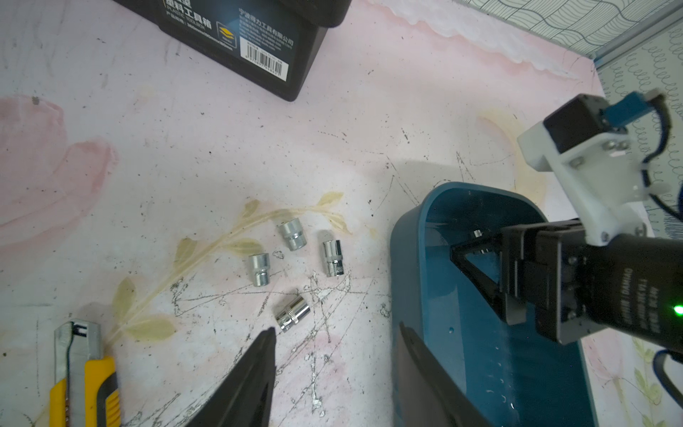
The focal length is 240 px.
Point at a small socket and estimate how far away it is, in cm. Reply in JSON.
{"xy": [290, 228], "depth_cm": 20.2}
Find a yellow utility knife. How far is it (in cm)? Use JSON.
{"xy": [84, 393], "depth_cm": 13.8}
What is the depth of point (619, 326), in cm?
14.1
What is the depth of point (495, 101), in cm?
37.0
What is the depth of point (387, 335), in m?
0.223
